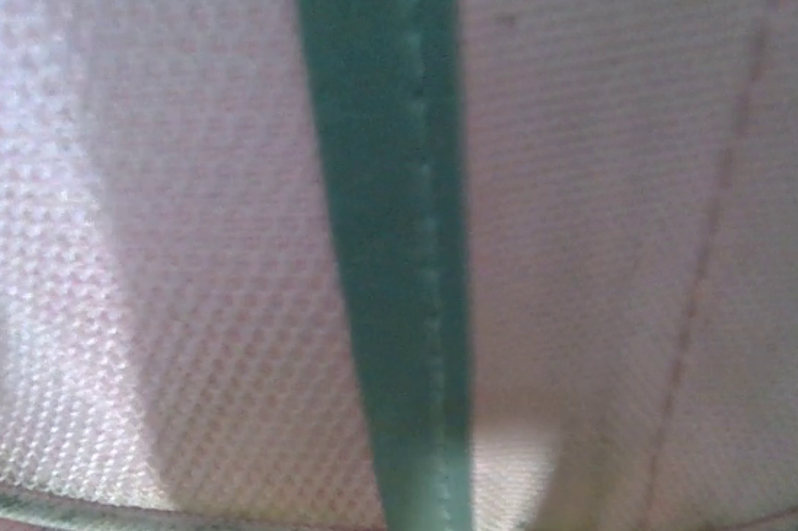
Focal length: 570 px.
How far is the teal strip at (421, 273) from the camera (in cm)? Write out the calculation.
Real size ~ 1.4 cm
Endpoints: (339, 277), (467, 272)
Size in the image = sqrt((467 - 339)**2 + (277 - 272)**2) = 128 px
Distance = focal length * real size / size in the image = 570 * 1.4 / 128 = 6.2 cm
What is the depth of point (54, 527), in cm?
8.1
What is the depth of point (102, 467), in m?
0.076
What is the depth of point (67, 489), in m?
0.079
